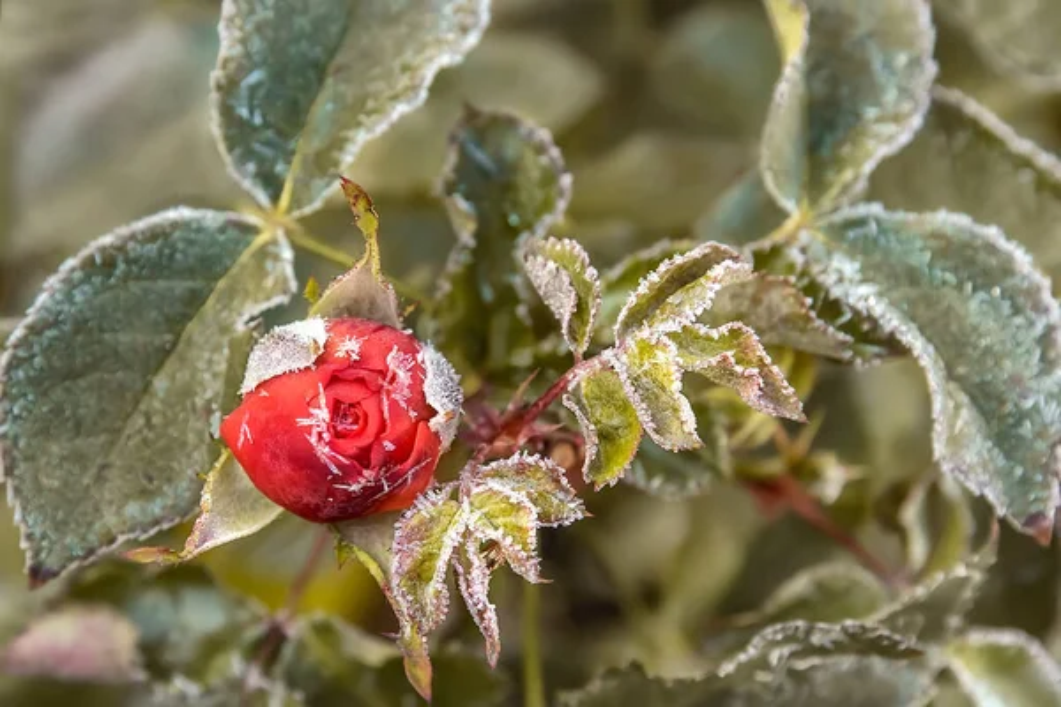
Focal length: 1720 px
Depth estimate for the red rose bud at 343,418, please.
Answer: about 19.9cm
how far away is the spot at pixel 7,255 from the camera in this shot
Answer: about 35.0cm
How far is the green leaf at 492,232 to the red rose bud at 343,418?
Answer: about 7.2cm
